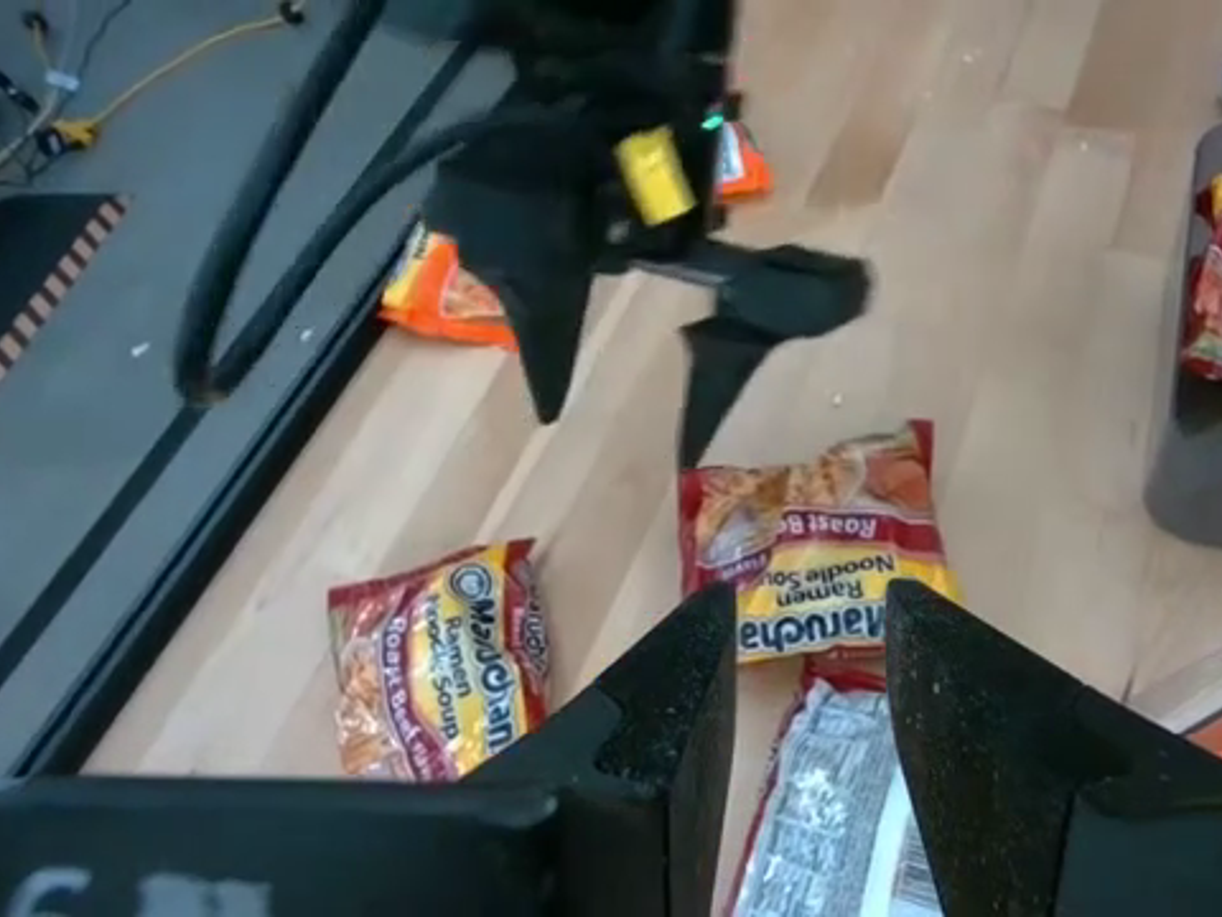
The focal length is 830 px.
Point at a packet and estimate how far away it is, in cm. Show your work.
Pixel: (436, 625)
Edges: (340, 676), (545, 653)
Span in pixels = sqrt((545 - 340)^2 + (676 - 653)^2) = 206 px
Actual span ≈ 10.2 cm
Depth = focal length * actual span / span in pixels = 830 * 10.2 / 206 = 41.1 cm
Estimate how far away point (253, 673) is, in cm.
43.9
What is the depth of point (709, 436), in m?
0.332
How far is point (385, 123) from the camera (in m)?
2.121
